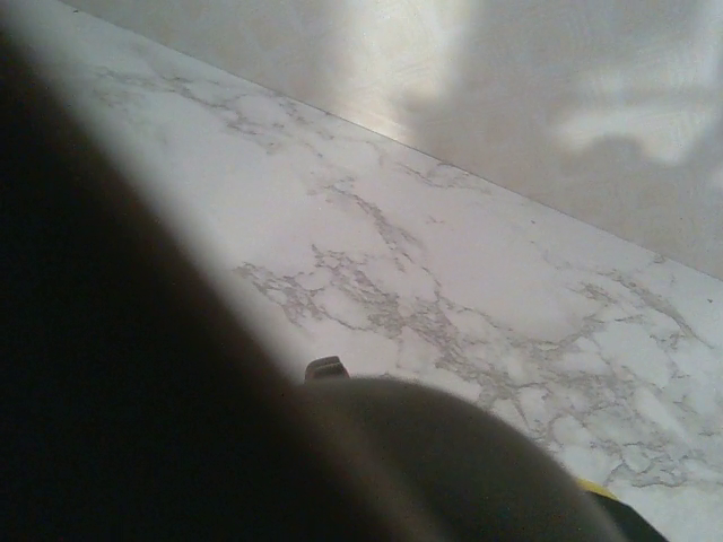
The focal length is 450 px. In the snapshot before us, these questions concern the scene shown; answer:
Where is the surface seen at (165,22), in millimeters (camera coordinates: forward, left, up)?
(362, 161, 208)

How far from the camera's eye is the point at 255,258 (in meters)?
0.30

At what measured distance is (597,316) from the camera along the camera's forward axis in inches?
12.94

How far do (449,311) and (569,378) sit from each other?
9.3cm

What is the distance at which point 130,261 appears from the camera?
281mm

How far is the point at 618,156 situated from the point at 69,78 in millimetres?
418

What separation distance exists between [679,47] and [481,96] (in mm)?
114

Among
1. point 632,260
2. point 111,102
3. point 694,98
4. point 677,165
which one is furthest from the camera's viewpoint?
point 632,260

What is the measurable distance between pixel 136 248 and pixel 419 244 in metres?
0.19

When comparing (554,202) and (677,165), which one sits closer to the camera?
(677,165)

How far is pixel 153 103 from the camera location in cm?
34.8

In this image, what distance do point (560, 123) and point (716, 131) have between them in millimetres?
91

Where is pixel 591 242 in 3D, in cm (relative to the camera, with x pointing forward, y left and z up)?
(36.4, -18.9, 2.7)

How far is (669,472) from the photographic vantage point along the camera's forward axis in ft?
0.92

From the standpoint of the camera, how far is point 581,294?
13.23 inches

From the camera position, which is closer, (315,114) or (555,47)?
(555,47)

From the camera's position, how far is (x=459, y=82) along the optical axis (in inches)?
12.29

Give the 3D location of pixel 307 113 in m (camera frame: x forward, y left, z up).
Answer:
(0.374, 0.045, 0.136)

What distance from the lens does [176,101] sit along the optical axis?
0.35m

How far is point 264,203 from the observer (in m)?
0.32

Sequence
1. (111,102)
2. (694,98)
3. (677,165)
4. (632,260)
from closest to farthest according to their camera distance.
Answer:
1. (694,98)
2. (677,165)
3. (111,102)
4. (632,260)

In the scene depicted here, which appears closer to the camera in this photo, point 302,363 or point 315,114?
point 302,363

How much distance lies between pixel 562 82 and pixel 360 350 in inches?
8.49
